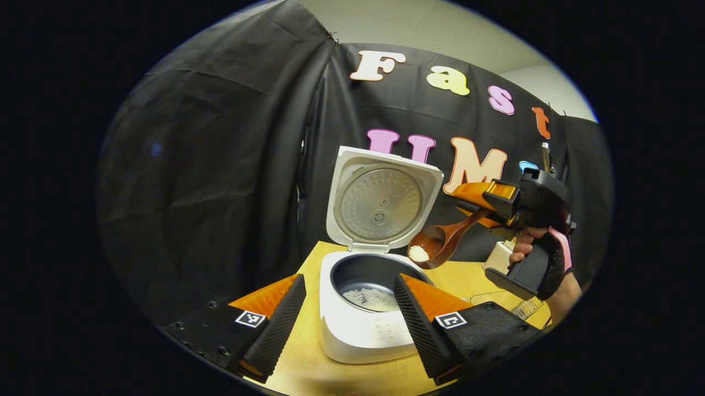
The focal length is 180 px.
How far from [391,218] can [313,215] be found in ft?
1.583

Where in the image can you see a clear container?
(526, 308)

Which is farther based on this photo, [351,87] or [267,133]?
[351,87]

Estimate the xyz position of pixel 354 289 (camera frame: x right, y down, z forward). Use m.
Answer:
(0.009, 0.239, 0.376)

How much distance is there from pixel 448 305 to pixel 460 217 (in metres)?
0.758

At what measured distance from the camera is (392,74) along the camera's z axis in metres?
0.647

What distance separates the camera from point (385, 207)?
1.187 feet

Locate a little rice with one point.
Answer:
[418, 253]

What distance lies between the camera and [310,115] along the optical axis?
2.294 ft

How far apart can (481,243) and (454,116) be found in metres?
0.723

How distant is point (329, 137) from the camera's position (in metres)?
0.725

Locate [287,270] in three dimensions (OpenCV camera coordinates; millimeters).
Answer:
(-325, 396, 791)

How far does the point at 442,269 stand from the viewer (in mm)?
598

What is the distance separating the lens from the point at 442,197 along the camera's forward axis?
703mm

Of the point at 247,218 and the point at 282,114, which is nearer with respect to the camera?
the point at 247,218

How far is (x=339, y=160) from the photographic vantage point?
0.298 meters

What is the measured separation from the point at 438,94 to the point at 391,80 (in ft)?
0.798

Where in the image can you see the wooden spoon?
(440,242)

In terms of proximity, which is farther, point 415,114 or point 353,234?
point 415,114

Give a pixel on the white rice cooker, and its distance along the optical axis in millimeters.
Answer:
(357,335), 134 millimeters

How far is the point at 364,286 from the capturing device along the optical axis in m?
0.389
